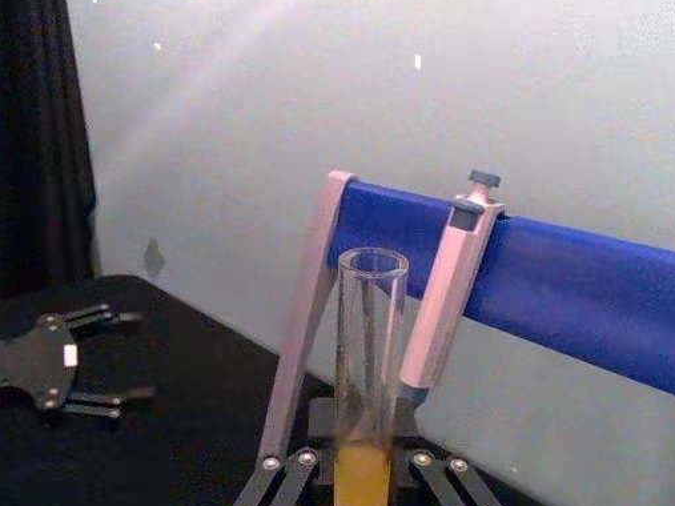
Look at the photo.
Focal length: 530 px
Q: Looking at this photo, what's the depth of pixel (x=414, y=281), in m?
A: 0.356
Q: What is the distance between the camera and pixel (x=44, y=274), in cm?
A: 96.0
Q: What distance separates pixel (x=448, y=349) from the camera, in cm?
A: 32.3
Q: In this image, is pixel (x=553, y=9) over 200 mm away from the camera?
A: yes
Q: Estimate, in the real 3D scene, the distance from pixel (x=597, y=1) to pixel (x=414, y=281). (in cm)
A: 23.0
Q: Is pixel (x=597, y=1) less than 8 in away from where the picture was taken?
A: no
